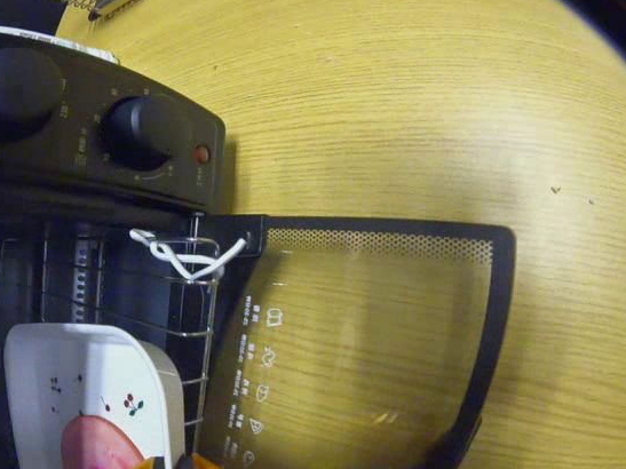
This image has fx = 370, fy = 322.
What's the extra depth of the spot at pixel (434, 98) beyond the black toaster oven @ (54, 145) in mm? -> ~78 millimetres.
Judge whether the white plate lies more than 230 millimetres away from the camera. -> No.
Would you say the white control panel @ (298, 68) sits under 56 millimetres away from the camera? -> No white control panel in view.
